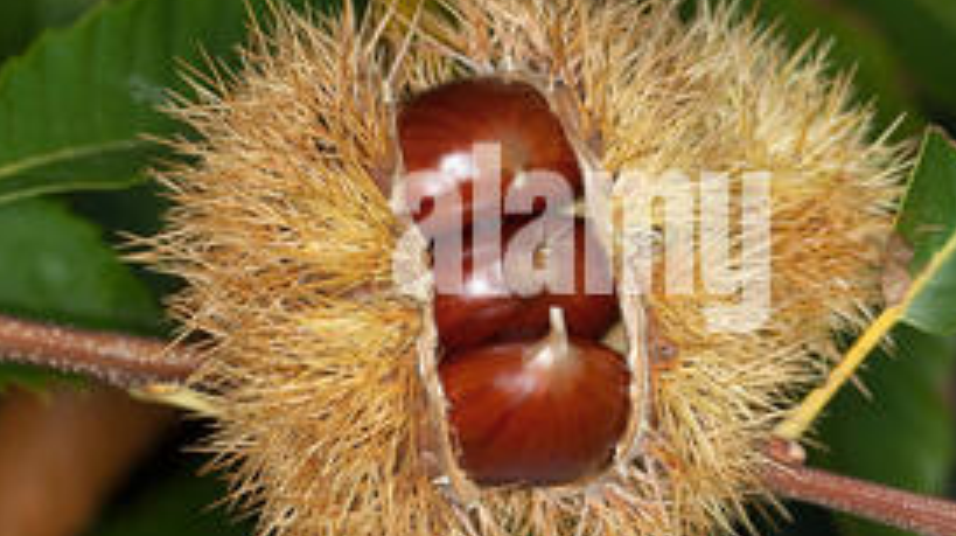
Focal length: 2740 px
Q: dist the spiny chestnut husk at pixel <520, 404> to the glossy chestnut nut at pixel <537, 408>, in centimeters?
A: approx. 0.2 cm
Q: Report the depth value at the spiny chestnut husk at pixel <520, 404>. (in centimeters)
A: approx. 33.1 cm
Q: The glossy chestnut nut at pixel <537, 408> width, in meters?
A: approx. 0.021 m
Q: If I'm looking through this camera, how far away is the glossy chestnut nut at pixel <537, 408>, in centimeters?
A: approx. 33.2 cm
